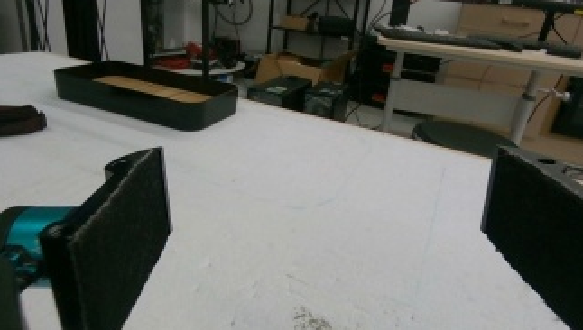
Prompt: Where in the image do you see the black tray, and how far from the camera (in cm)? Write "none" for anything that's not in the picture.
Response: (145,98), 39 cm

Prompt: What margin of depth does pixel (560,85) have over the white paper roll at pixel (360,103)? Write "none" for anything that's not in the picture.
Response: none

Prompt: Where along the depth axis is pixel (443,132), counting from the camera?
Response: The camera is separated from pixel (443,132) by 117 cm.

